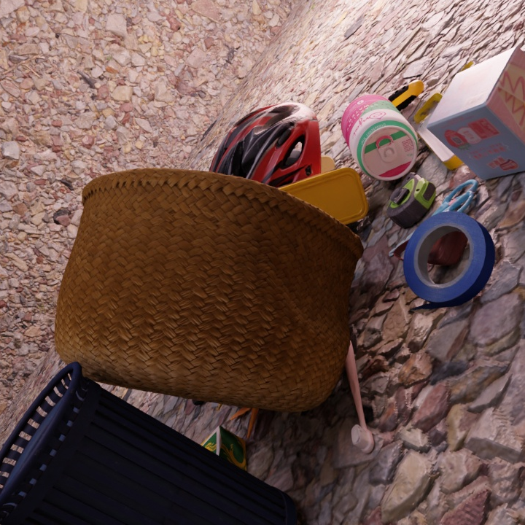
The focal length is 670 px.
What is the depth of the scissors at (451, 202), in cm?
75.7
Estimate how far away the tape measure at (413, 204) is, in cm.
80.4
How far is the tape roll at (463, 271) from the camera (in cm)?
63.8
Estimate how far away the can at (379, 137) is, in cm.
94.1
